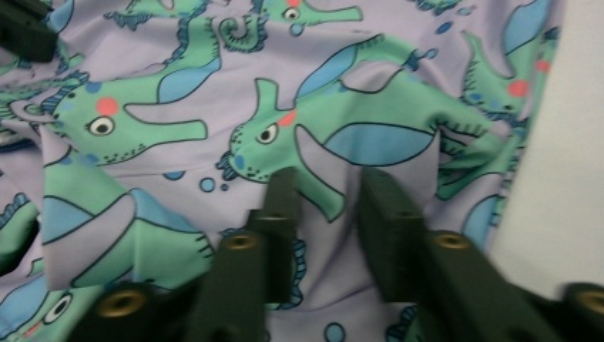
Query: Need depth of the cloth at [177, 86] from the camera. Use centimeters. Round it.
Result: Looks like 16 cm.
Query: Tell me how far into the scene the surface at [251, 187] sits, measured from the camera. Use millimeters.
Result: 107 mm.
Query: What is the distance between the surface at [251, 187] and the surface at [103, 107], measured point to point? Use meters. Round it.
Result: They're about 0.10 m apart.
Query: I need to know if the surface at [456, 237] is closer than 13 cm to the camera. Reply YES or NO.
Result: YES.
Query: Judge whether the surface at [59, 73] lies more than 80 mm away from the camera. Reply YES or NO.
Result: YES.
